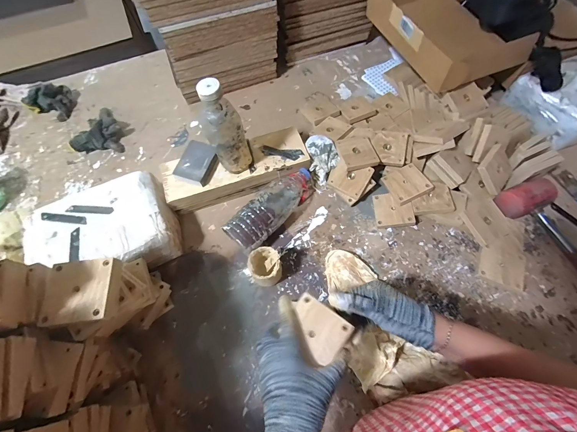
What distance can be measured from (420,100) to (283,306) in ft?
2.22

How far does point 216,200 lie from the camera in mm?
650

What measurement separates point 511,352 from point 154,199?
62.8 cm

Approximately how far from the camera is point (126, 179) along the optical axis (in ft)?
1.95

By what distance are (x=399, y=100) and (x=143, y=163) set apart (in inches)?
29.00

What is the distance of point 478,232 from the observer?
581 millimetres

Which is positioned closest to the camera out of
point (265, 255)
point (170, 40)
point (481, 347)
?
point (481, 347)

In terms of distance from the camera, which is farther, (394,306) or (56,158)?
(56,158)

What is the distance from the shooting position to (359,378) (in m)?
0.47

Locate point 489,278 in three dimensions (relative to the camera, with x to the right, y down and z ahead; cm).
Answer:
(41.0, 12.8, 55.4)

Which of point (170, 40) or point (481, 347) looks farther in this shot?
point (170, 40)

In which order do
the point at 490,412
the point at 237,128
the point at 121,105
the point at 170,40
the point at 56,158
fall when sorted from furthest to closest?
the point at 121,105 → the point at 56,158 → the point at 170,40 → the point at 237,128 → the point at 490,412

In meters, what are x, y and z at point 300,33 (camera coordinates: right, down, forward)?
(0.033, -0.532, 0.789)

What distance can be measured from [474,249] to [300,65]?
723 mm

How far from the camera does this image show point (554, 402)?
0.20 meters

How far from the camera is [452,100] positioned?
2.205 feet

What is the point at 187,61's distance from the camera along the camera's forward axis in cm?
68.9

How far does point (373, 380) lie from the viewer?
44.8cm

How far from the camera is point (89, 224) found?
54.6 centimetres

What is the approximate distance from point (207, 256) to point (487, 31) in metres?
0.96

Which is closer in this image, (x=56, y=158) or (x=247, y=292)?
(x=247, y=292)

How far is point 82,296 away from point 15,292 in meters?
0.07

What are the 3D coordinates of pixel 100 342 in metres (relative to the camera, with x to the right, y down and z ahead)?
(-0.286, 0.193, 0.412)
